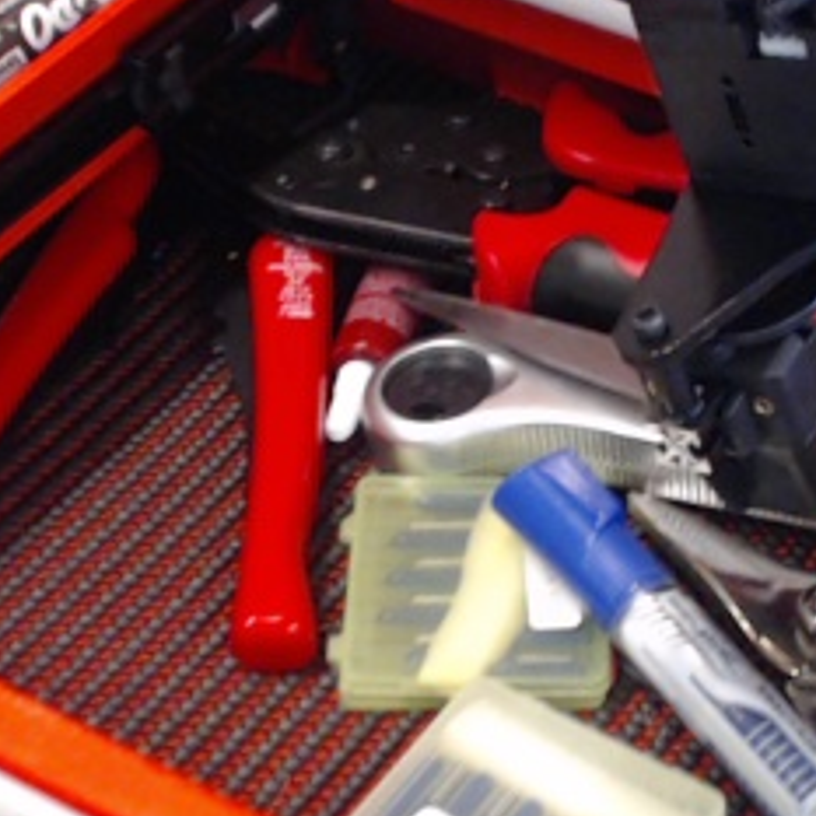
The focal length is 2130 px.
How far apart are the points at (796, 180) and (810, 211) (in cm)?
0.6
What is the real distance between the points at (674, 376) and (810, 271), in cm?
2.8
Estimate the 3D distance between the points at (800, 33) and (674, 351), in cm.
5.2
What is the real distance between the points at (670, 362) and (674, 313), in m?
0.011
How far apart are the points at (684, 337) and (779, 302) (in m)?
0.015
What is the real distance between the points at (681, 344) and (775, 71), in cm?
4.4
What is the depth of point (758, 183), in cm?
33.0
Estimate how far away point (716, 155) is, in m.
0.330
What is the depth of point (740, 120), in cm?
32.1
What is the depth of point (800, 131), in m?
0.316
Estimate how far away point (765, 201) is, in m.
0.332
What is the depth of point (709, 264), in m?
0.336
